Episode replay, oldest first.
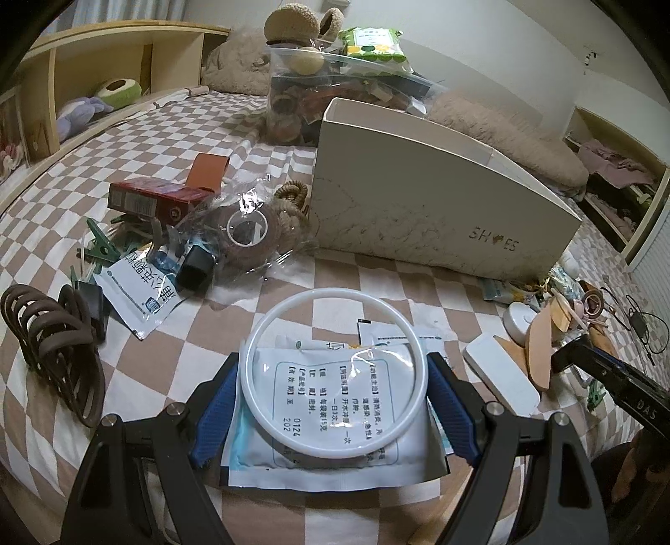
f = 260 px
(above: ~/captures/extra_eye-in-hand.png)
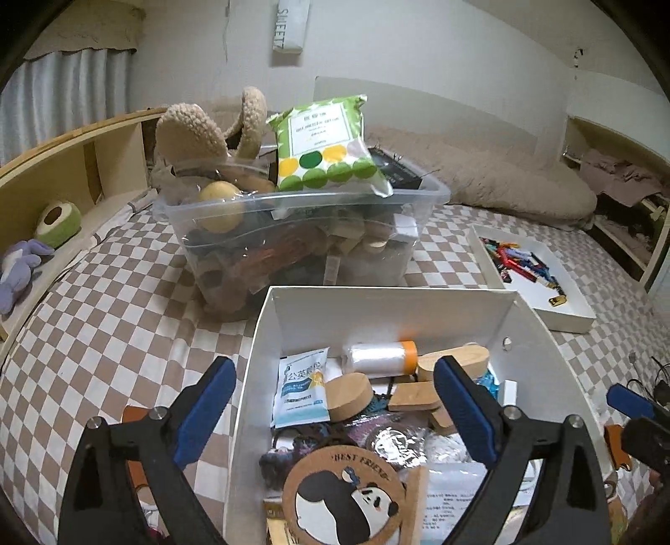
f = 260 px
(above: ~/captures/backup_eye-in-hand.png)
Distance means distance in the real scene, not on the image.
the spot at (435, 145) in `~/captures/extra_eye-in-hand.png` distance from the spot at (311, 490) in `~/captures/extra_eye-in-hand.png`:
481 mm
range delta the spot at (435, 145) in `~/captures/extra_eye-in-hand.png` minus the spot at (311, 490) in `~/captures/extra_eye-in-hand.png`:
293 mm
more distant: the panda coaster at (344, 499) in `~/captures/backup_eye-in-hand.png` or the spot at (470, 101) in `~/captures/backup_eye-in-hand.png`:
The spot at (470, 101) in `~/captures/backup_eye-in-hand.png`
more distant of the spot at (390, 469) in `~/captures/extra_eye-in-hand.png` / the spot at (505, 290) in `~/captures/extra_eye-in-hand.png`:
The spot at (505, 290) in `~/captures/extra_eye-in-hand.png`
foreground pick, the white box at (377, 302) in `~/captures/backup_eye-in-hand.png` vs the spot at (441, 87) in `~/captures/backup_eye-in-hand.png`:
The white box at (377, 302) in `~/captures/backup_eye-in-hand.png`
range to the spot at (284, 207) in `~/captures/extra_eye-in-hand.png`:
210 mm
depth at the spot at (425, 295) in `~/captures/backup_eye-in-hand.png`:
265 mm
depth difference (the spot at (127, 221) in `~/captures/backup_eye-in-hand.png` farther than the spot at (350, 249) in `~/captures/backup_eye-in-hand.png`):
184 mm
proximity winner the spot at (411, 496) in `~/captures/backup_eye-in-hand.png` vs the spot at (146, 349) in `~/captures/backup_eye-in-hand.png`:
The spot at (411, 496) in `~/captures/backup_eye-in-hand.png`
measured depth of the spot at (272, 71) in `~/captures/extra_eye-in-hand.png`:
329 mm
